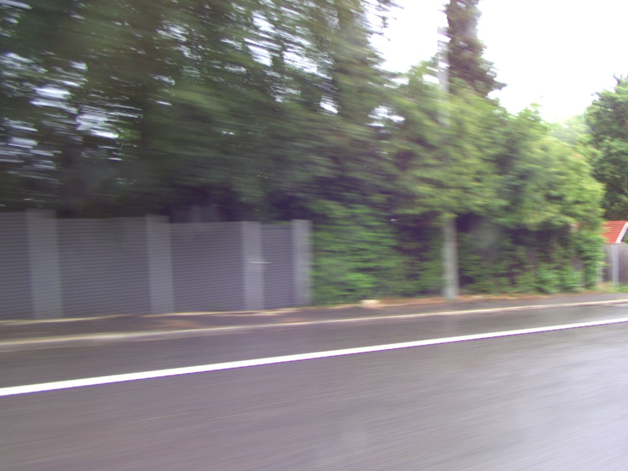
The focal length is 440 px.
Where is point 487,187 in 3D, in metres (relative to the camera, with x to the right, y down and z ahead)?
(4.43, -1.18, 10.88)

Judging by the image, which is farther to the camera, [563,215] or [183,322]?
[563,215]

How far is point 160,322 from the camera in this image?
7462mm

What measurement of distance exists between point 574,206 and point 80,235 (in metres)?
13.2

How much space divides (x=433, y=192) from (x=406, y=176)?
3.05ft

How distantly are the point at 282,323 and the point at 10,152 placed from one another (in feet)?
21.8

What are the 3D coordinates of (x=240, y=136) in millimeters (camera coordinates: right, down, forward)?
(-1326, -1731, 8225)

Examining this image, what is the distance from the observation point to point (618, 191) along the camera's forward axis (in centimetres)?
2706

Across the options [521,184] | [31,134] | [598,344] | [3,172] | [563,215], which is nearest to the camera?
[598,344]

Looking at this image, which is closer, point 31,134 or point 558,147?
point 31,134

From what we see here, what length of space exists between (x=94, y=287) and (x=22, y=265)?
1.12 meters

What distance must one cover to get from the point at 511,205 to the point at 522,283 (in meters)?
2.97

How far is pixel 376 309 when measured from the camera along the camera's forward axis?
932 centimetres

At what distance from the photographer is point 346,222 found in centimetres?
1017

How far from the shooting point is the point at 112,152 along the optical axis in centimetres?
824

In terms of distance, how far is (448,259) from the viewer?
11.6 metres

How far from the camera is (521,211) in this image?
12.2 metres

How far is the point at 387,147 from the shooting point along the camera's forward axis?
9871mm

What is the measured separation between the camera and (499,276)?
12.9 metres

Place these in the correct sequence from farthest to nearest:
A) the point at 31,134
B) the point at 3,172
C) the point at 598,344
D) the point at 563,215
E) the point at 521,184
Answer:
the point at 563,215 → the point at 521,184 → the point at 31,134 → the point at 3,172 → the point at 598,344

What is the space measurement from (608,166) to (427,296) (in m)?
18.3

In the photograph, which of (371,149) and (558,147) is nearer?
(371,149)

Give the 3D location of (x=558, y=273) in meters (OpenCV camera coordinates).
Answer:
(8.52, 1.26, 14.55)
